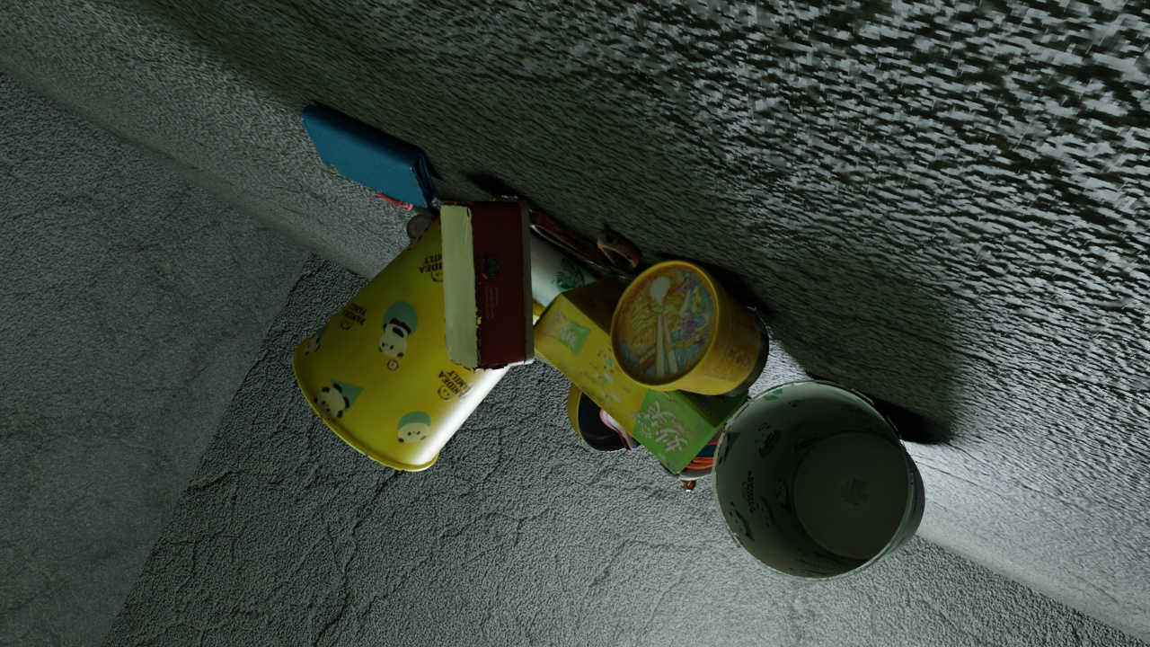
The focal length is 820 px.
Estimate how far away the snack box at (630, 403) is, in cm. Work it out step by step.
Edges: (554, 299), (709, 442)
Actual size: about 22.5 cm
Apparent size = sqrt((709 - 554)^2 + (442 - 299)^2) = 211 px
Depth = focal length * actual size / apparent size = 820 * 22.5 / 211 = 87.4 cm
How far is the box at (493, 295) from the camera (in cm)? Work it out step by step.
Edges: (484, 201), (490, 370)
Actual size: about 17.0 cm
Apparent size = sqrt((490 - 484)^2 + (370 - 201)^2) = 169 px
Depth = focal length * actual size / apparent size = 820 * 17.0 / 169 = 82.5 cm
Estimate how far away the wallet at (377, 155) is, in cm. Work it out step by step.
Edges: (305, 128), (434, 186)
Actual size: about 14.9 cm
Apparent size = sqrt((434 - 305)^2 + (186 - 128)^2) = 141 px
Depth = focal length * actual size / apparent size = 820 * 14.9 / 141 = 86.7 cm
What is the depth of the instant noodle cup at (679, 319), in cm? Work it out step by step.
Edges: (610, 333), (766, 334)
Actual size: about 14.5 cm
Apparent size = sqrt((766 - 610)^2 + (334 - 333)^2) = 156 px
Depth = focal length * actual size / apparent size = 820 * 14.5 / 156 = 76.2 cm
